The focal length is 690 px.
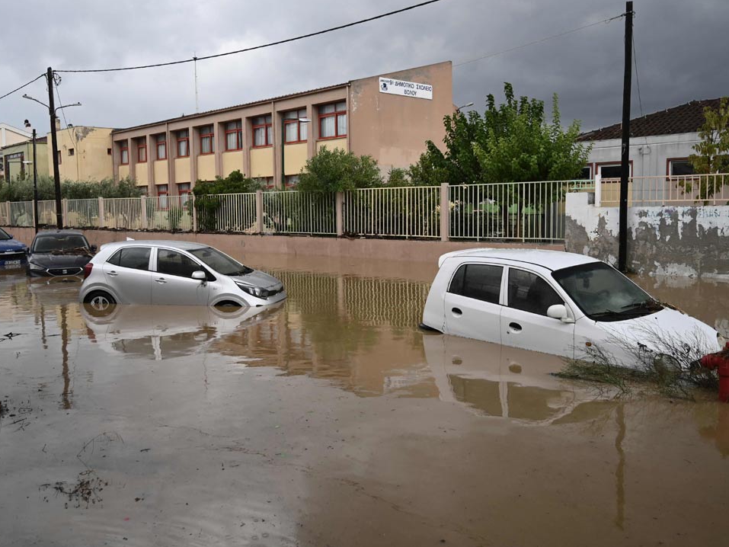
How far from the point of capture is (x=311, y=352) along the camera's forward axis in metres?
9.00

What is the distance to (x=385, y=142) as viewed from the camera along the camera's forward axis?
106ft

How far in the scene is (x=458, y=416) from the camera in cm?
627

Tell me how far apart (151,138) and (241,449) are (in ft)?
134

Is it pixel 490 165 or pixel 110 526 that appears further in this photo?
pixel 490 165

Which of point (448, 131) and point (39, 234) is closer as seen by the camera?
point (39, 234)

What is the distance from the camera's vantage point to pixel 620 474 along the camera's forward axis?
4.96 m

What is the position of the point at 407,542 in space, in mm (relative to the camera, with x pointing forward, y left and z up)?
(3974, -241, -1543)

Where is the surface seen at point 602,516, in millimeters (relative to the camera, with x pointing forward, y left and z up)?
(4323, -1448, -1484)

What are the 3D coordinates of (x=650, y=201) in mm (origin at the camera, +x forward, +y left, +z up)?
(16123, -6475, 1640)

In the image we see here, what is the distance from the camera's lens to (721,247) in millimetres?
15055

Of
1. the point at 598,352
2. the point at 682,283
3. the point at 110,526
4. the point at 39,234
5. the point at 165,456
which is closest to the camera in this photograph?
the point at 110,526

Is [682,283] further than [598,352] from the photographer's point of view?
Yes

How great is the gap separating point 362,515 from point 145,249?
8844 mm

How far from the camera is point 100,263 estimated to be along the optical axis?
12.2m

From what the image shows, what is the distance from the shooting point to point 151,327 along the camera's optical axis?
1044cm

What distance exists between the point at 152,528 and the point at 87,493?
0.76 meters

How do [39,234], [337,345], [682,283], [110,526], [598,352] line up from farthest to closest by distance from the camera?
1. [39,234]
2. [682,283]
3. [337,345]
4. [598,352]
5. [110,526]

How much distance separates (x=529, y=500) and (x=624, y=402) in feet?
8.03

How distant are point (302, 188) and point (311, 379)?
1660 cm

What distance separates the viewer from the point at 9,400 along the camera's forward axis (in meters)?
6.76

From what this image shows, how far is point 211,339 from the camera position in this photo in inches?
378

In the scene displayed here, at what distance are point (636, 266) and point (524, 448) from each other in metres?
11.9
